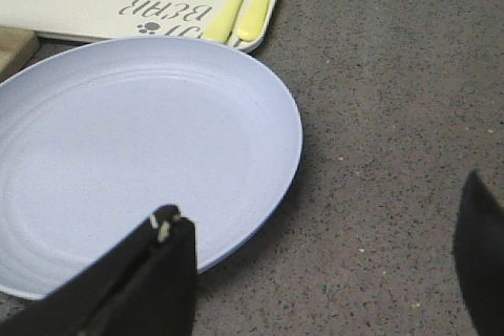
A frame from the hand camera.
Gripper tips nearest to the plate at pixel (x=120, y=128) or the wooden cutting board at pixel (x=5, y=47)? Answer in a sentence.
Of the plate at pixel (x=120, y=128) and the wooden cutting board, the manipulator's fingertips sit nearer to the plate.
